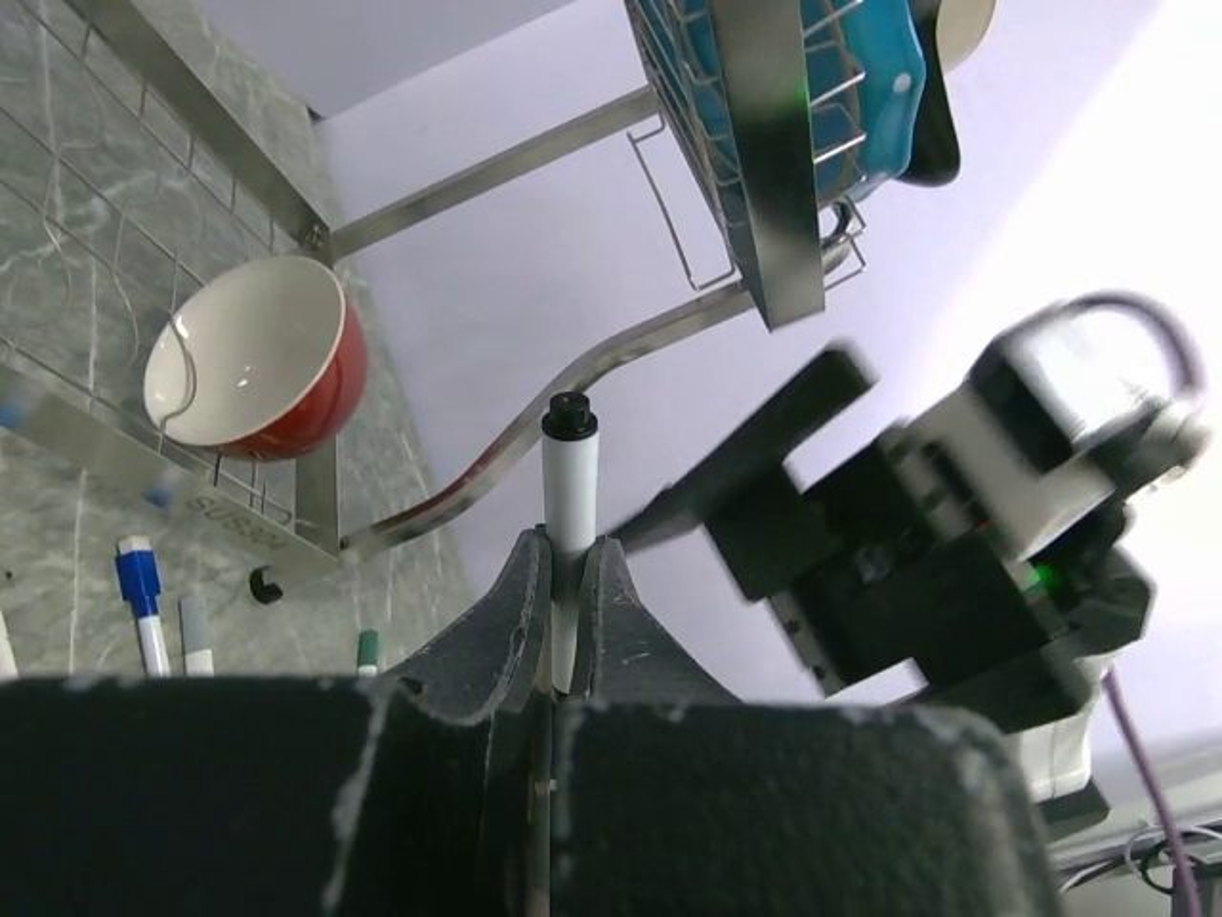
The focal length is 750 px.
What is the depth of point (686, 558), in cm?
79.3
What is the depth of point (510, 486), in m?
0.823
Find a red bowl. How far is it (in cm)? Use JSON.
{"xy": [256, 371], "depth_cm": 41.5}
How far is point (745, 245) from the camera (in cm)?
35.5
